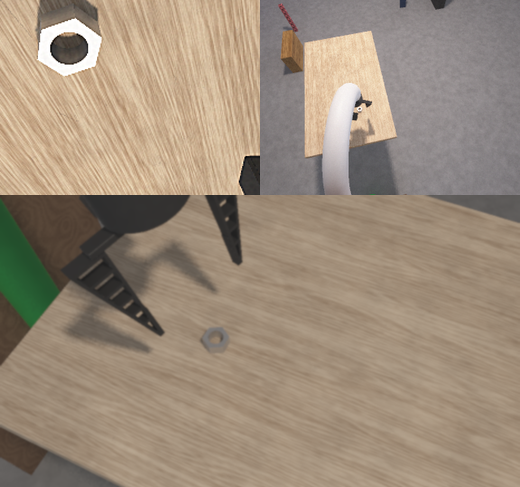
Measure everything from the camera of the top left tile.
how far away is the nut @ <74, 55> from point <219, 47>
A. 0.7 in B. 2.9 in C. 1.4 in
B
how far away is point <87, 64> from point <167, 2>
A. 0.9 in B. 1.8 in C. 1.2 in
B
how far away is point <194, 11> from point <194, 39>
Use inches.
0.6 in.
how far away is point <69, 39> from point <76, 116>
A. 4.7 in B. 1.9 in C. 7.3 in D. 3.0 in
B
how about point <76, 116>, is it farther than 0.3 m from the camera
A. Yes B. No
B
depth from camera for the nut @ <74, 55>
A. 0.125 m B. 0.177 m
B
